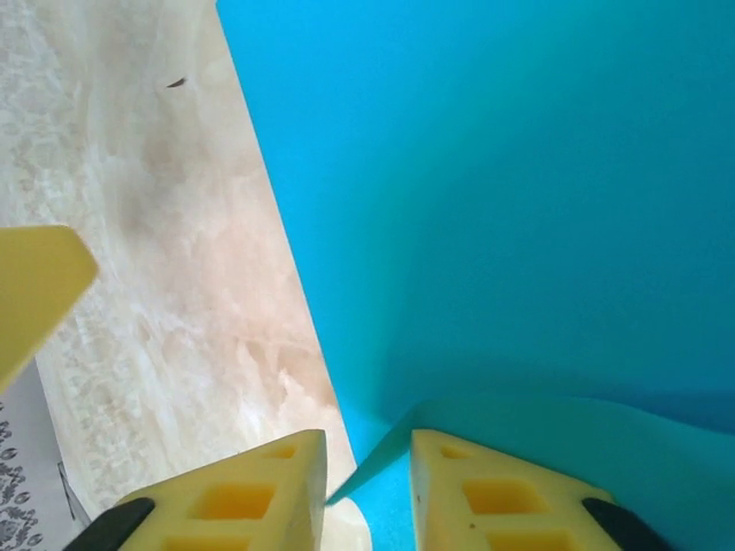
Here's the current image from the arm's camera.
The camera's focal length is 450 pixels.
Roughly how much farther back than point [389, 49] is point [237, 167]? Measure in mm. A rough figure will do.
40 millimeters
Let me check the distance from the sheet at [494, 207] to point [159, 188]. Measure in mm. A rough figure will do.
125 millimeters
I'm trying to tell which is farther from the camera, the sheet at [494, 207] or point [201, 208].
point [201, 208]
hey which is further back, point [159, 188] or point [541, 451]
point [159, 188]
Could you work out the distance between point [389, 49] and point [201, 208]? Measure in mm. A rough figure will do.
82 millimeters
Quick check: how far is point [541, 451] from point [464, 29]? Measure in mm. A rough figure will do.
68 millimeters
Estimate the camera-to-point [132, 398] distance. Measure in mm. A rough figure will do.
236 millimeters
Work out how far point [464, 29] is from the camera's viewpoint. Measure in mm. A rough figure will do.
67 millimeters
